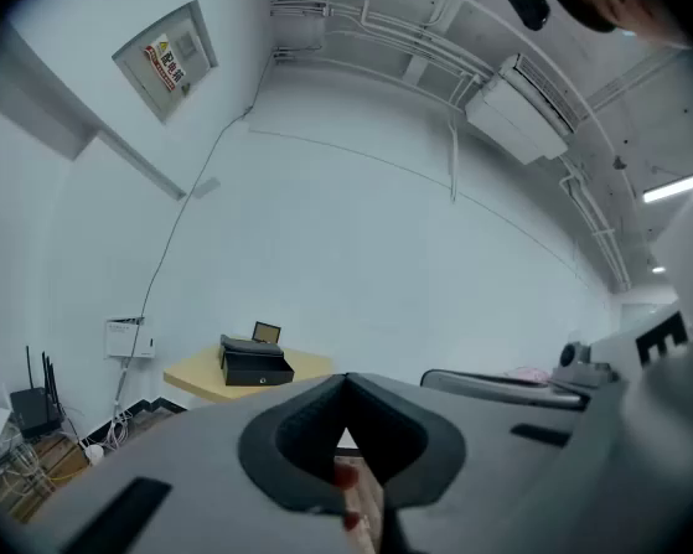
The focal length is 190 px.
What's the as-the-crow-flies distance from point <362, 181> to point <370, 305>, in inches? Close to 32.8 inches.
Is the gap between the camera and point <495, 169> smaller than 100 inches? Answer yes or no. Yes
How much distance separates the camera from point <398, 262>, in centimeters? 118.5 centimeters or so.
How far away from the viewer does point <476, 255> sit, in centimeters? I'd estimate 131.4 centimeters.
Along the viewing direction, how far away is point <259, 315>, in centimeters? I'd estimate 100.6 centimeters.
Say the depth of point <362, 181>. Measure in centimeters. That's 119.9 centimeters.
